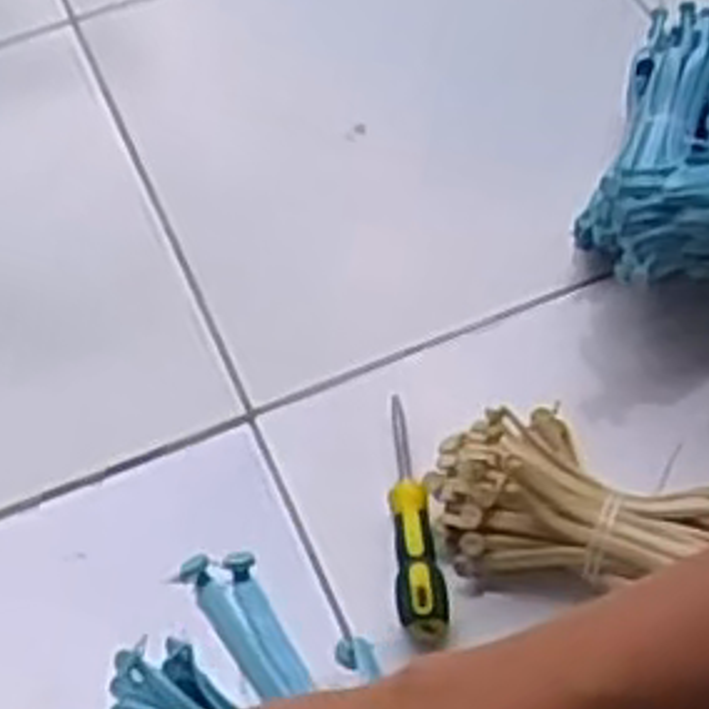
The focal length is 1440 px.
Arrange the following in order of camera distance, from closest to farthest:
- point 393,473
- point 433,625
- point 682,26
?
1. point 433,625
2. point 393,473
3. point 682,26

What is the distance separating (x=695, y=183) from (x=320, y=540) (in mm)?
305

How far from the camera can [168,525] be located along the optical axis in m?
0.862

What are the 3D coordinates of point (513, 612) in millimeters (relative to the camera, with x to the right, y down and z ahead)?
(88, 143, 792)

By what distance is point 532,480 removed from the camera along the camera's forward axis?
2.608ft

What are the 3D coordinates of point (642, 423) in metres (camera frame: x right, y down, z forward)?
(0.191, 0.045, 0.944)

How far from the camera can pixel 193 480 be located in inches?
34.27

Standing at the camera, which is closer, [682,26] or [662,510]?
[662,510]

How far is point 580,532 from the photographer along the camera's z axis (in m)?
0.785

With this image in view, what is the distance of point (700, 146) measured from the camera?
899 millimetres

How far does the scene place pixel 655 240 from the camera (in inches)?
32.30

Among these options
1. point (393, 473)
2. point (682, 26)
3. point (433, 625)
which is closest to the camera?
point (433, 625)

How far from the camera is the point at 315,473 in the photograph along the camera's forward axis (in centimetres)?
87.0

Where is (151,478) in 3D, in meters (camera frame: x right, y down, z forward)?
(-0.123, 0.075, 0.875)

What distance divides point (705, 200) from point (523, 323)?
0.174 m

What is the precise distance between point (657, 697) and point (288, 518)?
51.5cm

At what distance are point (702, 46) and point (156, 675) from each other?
21.08 inches

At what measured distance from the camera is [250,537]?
0.862 metres

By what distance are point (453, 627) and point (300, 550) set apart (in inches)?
4.77

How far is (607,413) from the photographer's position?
947 millimetres

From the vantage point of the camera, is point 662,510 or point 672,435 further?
point 672,435

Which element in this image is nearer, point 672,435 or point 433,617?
point 433,617

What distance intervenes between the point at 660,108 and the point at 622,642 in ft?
2.073
